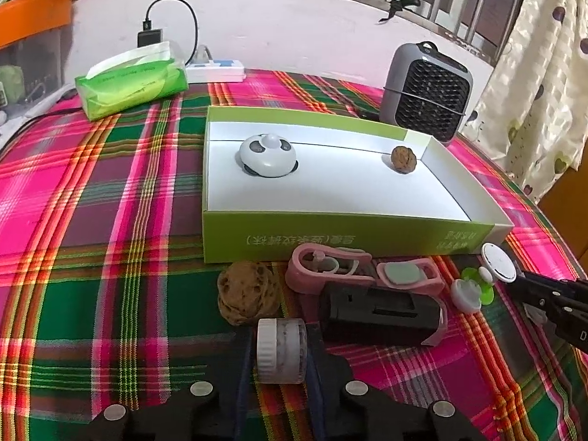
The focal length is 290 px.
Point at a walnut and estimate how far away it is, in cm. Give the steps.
Pixel: (247, 291)
Endpoints: (218, 295), (281, 289)
Size in pixels = sqrt((281 - 218)^2 + (295 - 289)^2) = 63 px
Actual size ≈ 2.9 cm
Depth = focal length * actual size / size in pixels = 290 * 2.9 / 63 = 13.3 cm
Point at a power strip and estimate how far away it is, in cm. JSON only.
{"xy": [215, 70], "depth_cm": 36.3}
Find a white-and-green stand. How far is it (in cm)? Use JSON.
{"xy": [480, 286], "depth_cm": 15.7}
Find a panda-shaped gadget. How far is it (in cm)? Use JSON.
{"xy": [268, 156], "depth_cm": 20.3}
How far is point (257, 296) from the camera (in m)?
0.121
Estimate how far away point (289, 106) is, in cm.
33.1
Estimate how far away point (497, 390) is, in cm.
12.2
